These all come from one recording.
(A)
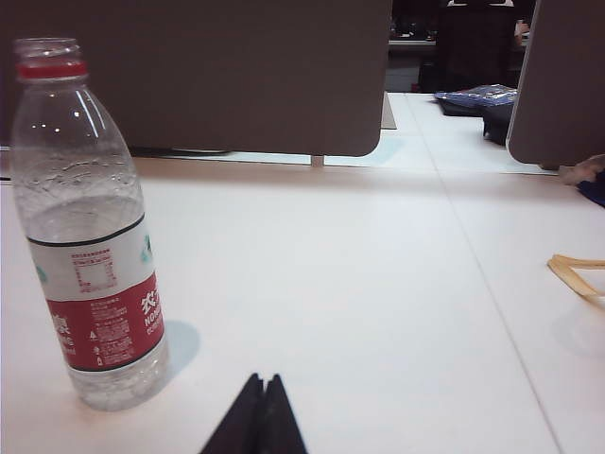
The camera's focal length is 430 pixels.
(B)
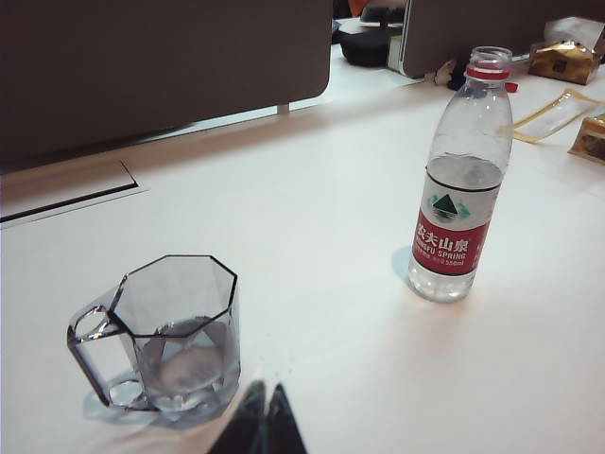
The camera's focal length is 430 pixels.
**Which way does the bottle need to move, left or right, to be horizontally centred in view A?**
Right.

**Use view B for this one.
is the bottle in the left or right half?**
Right.

